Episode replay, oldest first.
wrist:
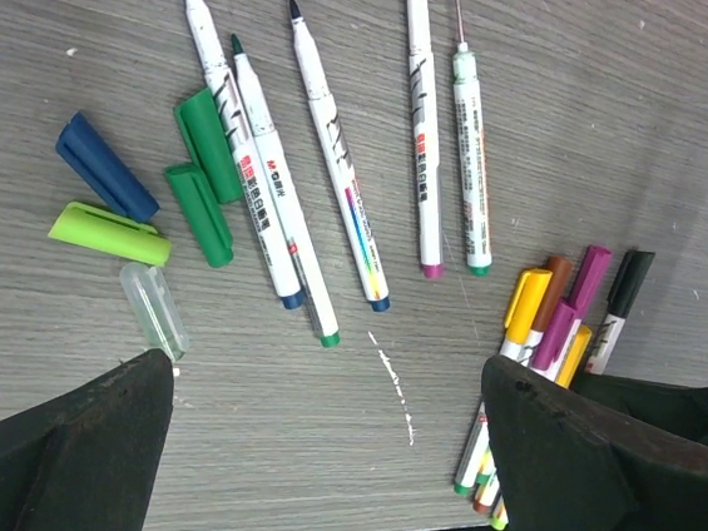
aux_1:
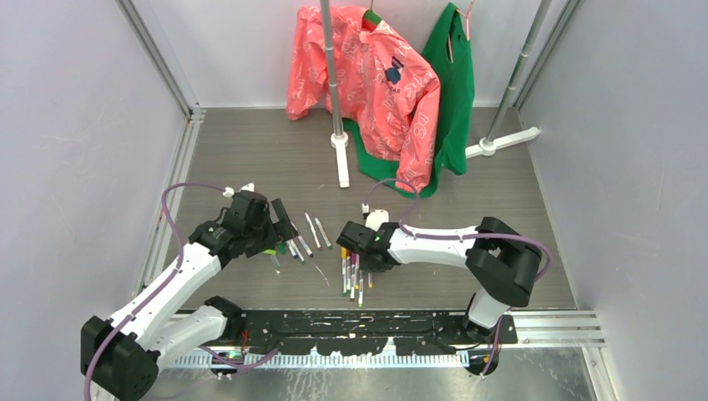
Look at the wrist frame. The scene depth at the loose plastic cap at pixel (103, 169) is 18.7 cm.
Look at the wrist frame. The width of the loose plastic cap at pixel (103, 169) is 1.5 cm.
